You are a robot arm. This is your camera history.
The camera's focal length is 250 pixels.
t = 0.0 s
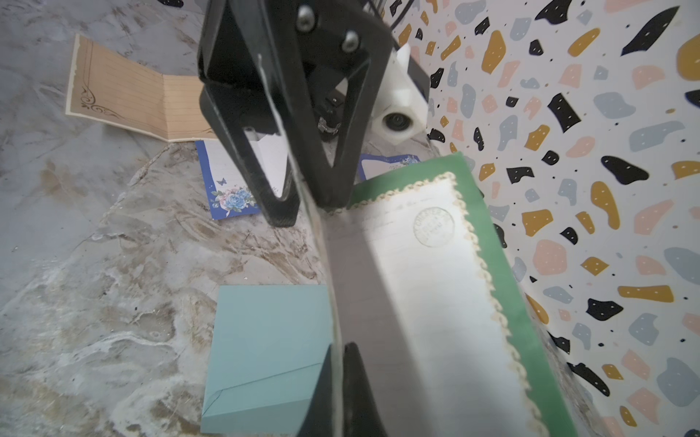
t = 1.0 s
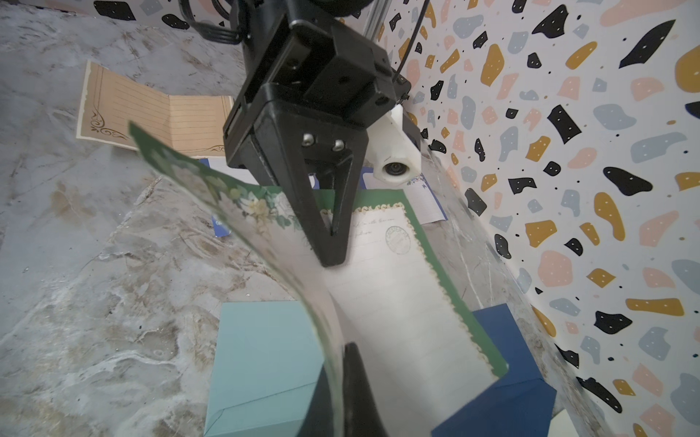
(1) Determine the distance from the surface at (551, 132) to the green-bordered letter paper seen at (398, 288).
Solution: 42.5 centimeters
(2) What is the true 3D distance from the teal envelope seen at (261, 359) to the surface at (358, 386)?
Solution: 23.5 centimeters
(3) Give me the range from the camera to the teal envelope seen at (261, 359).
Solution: 26.4 centimeters
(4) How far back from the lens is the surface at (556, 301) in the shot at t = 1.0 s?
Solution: 42.9 centimeters
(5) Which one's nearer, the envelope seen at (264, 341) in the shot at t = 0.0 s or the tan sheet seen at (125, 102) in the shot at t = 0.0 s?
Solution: the envelope
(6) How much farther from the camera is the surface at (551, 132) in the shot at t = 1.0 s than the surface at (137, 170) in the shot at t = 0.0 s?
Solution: 9.4 centimeters
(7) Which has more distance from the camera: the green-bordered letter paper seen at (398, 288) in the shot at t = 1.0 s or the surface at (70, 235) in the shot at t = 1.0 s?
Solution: the surface at (70, 235) in the shot at t = 1.0 s
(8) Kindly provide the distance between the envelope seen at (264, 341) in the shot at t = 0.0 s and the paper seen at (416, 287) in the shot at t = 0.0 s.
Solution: 21.5 centimeters
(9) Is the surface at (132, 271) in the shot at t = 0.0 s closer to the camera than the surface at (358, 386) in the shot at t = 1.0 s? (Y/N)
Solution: N
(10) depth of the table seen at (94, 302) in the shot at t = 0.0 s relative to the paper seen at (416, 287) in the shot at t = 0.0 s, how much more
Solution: 11.8 centimeters
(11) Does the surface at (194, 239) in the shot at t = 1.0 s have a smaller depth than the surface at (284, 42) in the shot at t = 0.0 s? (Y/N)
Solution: N
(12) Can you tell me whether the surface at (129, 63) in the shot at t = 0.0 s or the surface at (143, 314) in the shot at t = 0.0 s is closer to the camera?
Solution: the surface at (143, 314) in the shot at t = 0.0 s
